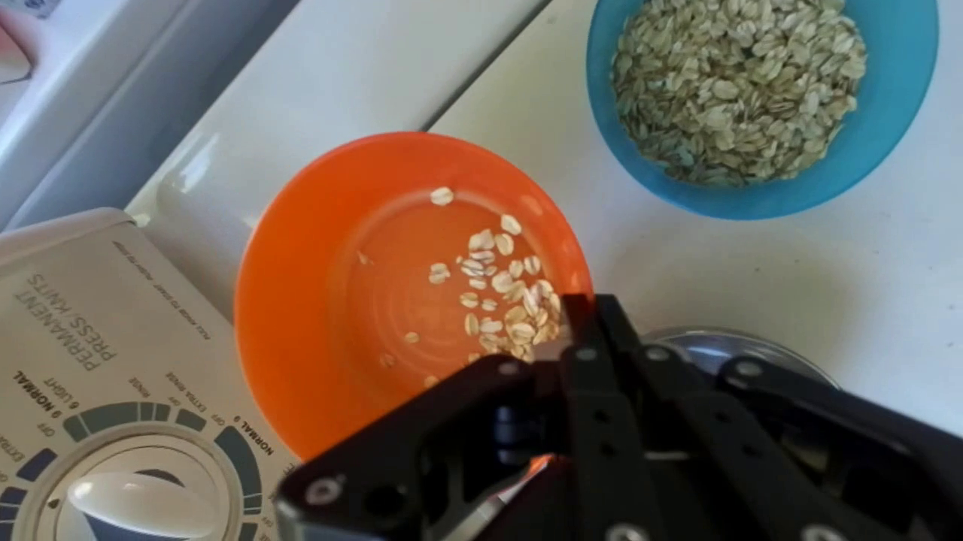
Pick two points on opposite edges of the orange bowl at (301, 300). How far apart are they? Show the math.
Real size ~ 11.1 cm
Edge pixels: (237, 342), (550, 199)
Size in the image = sqrt((550 - 237)**2 + (342 - 199)**2) = 344 px
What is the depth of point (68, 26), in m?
0.285
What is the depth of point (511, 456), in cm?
12.4
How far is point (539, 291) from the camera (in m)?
0.192
